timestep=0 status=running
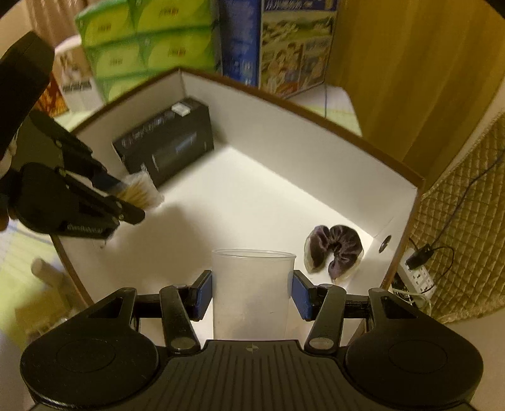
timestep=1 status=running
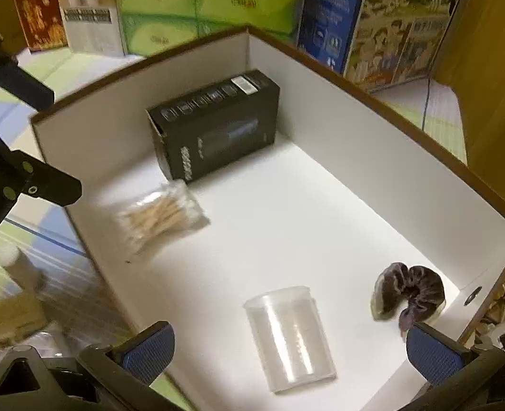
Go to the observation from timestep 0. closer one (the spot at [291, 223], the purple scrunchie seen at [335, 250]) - The purple scrunchie seen at [335, 250].
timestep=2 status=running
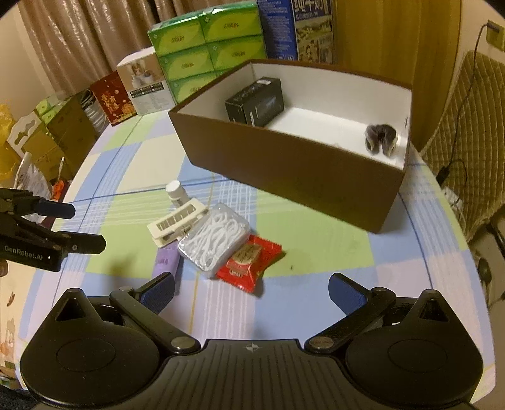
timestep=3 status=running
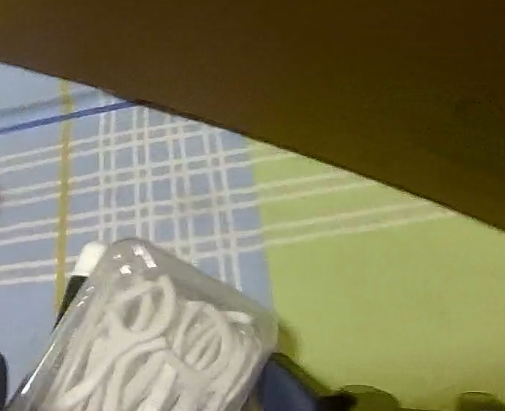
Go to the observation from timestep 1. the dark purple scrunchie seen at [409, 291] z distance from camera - 0.270m.
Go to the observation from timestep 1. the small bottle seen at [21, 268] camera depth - 0.268m.
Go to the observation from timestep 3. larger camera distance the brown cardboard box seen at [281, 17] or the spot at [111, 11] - The spot at [111, 11].
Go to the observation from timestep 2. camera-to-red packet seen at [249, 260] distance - 0.260m.
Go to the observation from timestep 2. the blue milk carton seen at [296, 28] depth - 0.397m.
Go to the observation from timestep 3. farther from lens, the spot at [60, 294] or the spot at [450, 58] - The spot at [60, 294].
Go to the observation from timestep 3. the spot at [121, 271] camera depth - 0.154m.
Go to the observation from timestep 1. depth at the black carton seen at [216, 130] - 0.330m.
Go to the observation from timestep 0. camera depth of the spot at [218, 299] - 0.126m.
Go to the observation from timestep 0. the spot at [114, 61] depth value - 0.310m.
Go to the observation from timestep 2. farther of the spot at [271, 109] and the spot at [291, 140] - The spot at [271, 109].
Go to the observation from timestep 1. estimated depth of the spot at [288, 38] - 0.416m.
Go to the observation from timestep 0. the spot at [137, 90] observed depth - 0.249m.
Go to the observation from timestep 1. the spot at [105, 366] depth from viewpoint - 0.076m.
